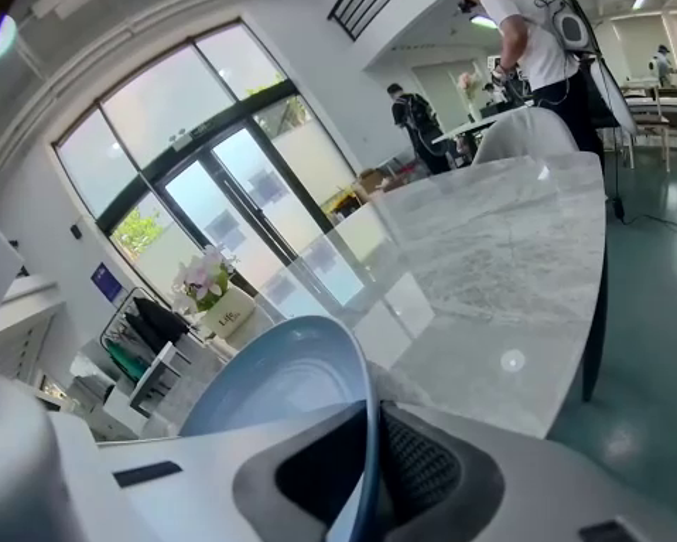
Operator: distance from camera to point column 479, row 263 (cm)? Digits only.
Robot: 14.8
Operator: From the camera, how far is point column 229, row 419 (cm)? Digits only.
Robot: 17.5
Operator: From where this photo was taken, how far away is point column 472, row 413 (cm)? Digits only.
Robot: 7.2
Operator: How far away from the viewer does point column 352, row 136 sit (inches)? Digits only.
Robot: 124.9
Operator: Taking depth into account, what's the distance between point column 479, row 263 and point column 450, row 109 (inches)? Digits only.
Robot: 223.5
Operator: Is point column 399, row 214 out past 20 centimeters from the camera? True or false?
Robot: True.
